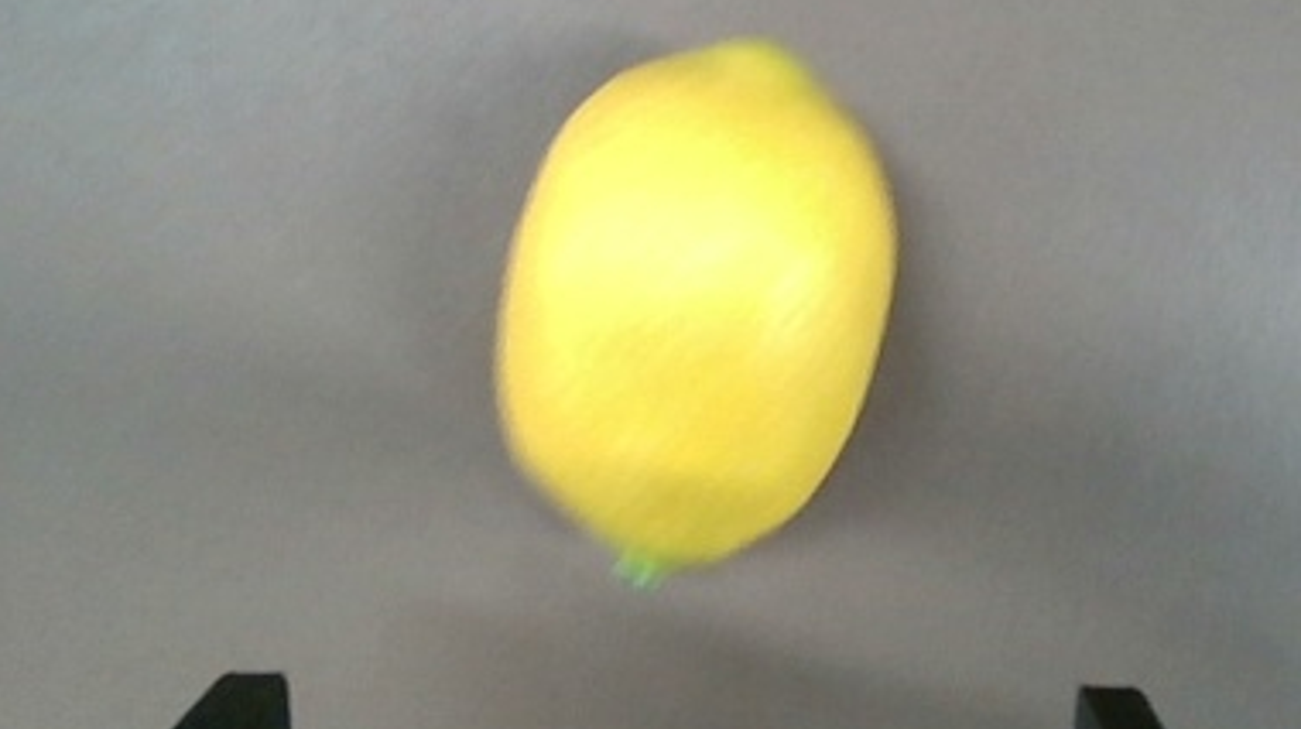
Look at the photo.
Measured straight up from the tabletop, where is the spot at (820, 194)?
5.8 centimetres
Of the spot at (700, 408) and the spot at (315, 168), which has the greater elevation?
the spot at (700, 408)
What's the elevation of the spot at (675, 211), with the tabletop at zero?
6.2 centimetres
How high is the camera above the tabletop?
25.3 centimetres
